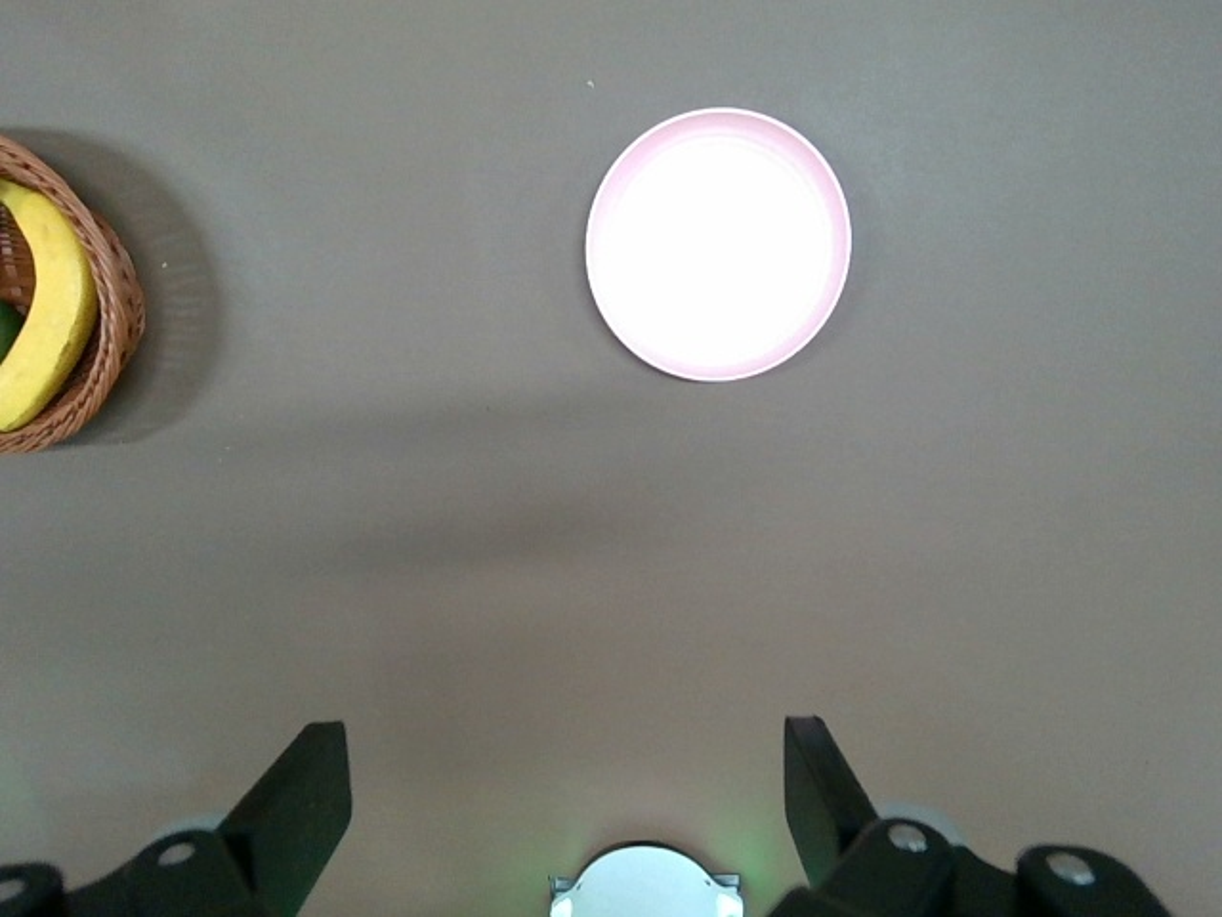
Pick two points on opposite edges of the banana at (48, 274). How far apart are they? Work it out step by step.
Actual size ≈ 15.1 cm
Opposite edges: (48, 199), (48, 400)
Size in pixels = 400 - 199 = 201 px
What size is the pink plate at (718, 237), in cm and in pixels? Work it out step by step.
Actual size ≈ 19.6 cm
Opposite edges: (718, 109), (718, 379)
Size in pixels = 379 - 109 = 270 px
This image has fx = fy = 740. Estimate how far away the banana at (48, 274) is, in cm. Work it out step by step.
Depth = focal length * actual size / size in pixels = 740 * 15.1 / 201 = 55.6 cm
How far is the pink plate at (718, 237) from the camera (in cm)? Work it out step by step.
Depth = focal length * actual size / size in pixels = 740 * 19.6 / 270 = 53.7 cm
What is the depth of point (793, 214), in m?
0.554
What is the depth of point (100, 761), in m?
0.716
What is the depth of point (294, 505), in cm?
64.2
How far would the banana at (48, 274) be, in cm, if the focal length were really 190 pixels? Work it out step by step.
Depth = focal length * actual size / size in pixels = 190 * 15.1 / 201 = 14.3 cm
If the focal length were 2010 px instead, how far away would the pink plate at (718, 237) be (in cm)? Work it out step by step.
Depth = focal length * actual size / size in pixels = 2010 * 19.6 / 270 = 145.9 cm
